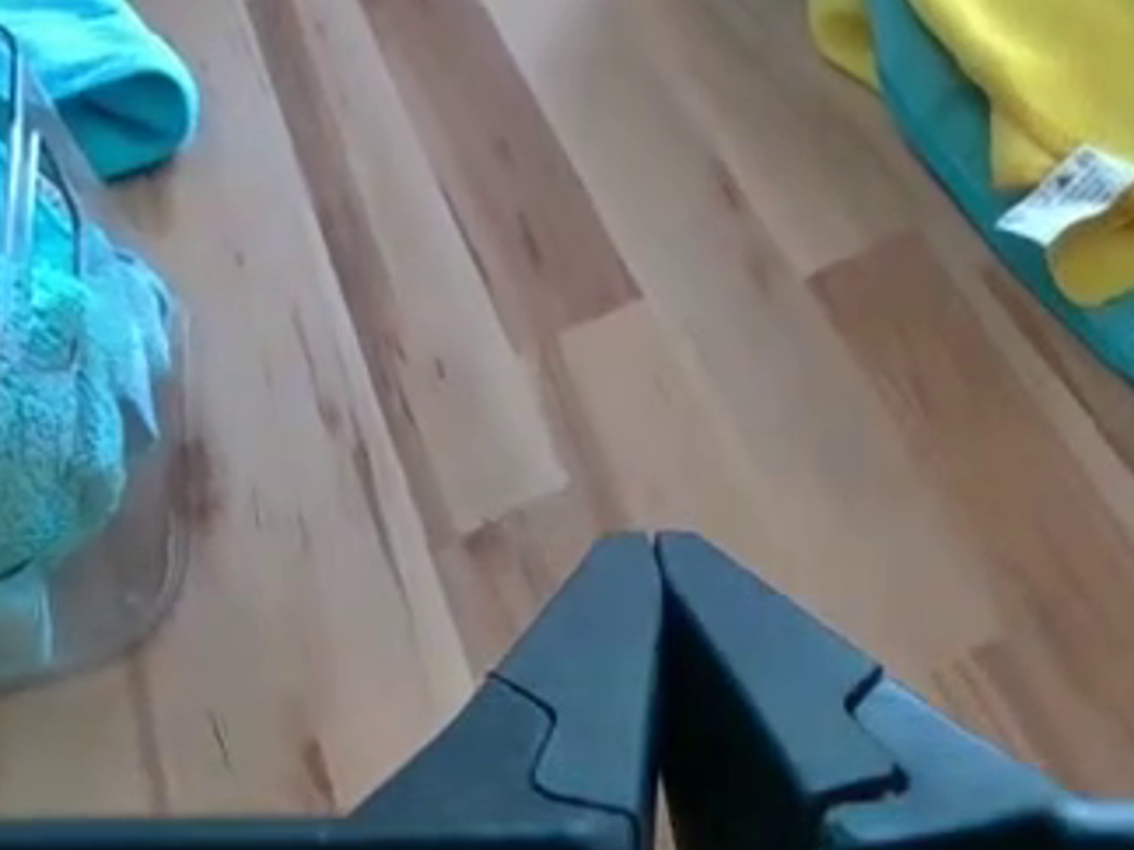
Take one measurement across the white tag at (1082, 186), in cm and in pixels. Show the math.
Actual size: about 3.1 cm
Endpoints: (1028, 235), (1114, 158)
Apparent size = sqrt((1114 - 1028)^2 + (235 - 158)^2) = 115 px
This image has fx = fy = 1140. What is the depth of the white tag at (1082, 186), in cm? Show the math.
Distance = focal length * actual size / apparent size = 1140 * 3.1 / 115 = 30.7 cm
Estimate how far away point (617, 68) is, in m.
0.41
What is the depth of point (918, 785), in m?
0.06
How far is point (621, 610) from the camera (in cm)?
8.6
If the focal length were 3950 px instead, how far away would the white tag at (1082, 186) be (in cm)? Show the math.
Distance = focal length * actual size / apparent size = 3950 * 3.1 / 115 = 106.5 cm
